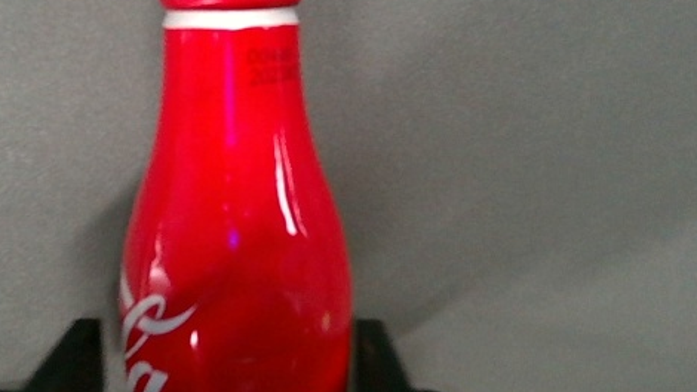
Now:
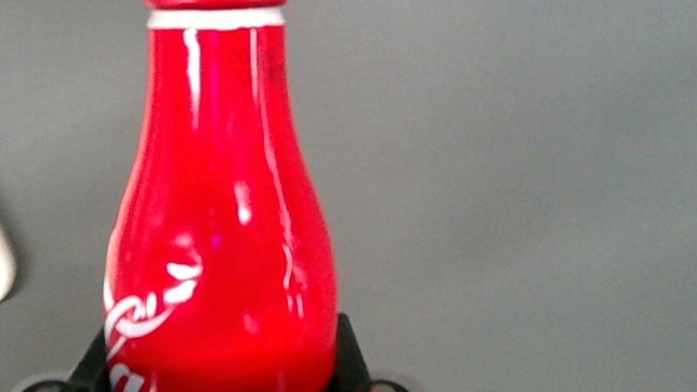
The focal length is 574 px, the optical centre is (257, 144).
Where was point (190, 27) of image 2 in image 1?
moved
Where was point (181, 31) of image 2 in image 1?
moved
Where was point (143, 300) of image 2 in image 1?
moved
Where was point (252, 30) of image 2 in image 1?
moved
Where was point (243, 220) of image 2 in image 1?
moved
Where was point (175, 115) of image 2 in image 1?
moved
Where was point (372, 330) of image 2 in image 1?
[630, 373]
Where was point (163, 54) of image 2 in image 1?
moved
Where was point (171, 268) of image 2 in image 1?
moved
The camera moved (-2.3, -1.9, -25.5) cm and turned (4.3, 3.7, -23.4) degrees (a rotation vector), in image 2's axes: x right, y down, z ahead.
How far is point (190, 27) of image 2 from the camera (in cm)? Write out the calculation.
Same point in image 1: it moved, so can't triangulate
Depth by eye ~ 10.3 cm
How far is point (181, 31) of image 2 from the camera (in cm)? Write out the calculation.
Same point in image 1: it moved, so can't triangulate
Depth by eye ~ 10.4 cm
